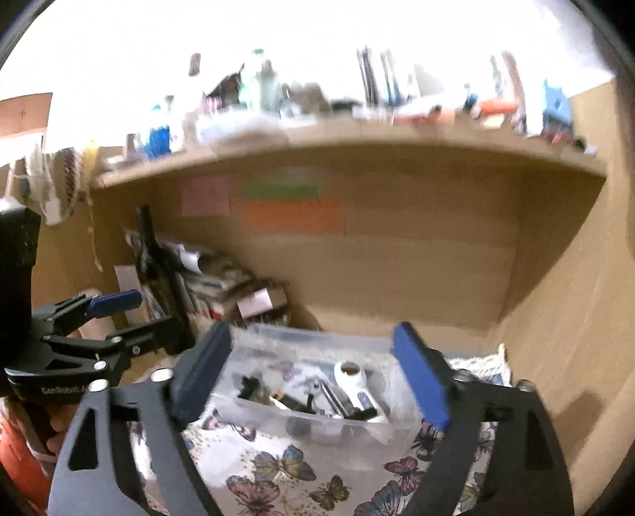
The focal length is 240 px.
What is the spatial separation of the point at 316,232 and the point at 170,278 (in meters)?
0.277

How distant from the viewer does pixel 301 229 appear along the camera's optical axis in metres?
0.441

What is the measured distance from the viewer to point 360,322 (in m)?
0.460

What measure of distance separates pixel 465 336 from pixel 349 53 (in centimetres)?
53.7

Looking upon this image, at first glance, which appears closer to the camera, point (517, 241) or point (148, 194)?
point (517, 241)

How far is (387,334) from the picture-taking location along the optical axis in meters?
0.449

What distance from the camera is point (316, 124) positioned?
173mm

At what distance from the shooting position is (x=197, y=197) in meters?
0.492

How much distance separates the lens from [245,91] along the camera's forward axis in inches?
11.93

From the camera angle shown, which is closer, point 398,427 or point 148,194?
point 398,427

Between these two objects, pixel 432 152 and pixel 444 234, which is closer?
pixel 432 152

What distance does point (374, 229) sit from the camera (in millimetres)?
397

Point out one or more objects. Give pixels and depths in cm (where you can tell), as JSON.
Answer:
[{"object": "small box", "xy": [266, 302], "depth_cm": 42.8}, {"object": "butterfly-print cloth", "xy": [278, 468], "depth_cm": 21.1}, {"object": "clear plastic box", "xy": [396, 432]}, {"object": "cluttered wooden shelf", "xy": [356, 135], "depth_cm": 16.5}]

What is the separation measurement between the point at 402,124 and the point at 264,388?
14.88 inches

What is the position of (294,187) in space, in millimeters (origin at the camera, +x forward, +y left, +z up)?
(418, 29, 133)

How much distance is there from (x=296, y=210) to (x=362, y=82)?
0.249m

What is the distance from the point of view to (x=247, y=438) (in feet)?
0.823

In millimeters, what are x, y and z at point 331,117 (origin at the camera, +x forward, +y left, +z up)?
(169, -17, 115)
